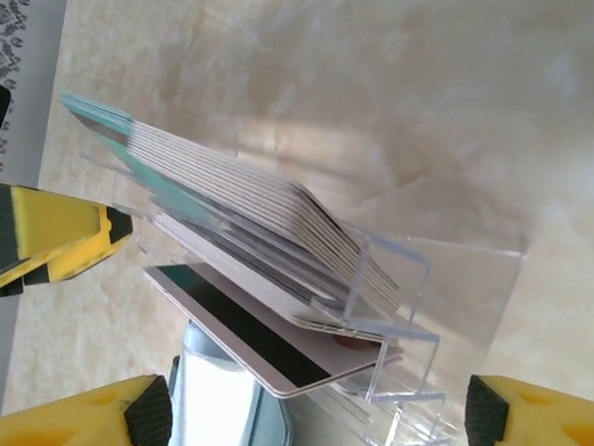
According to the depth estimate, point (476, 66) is 188 mm from the camera.
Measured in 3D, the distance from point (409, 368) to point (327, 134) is 129 mm.
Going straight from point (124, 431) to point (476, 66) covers 185 mm.
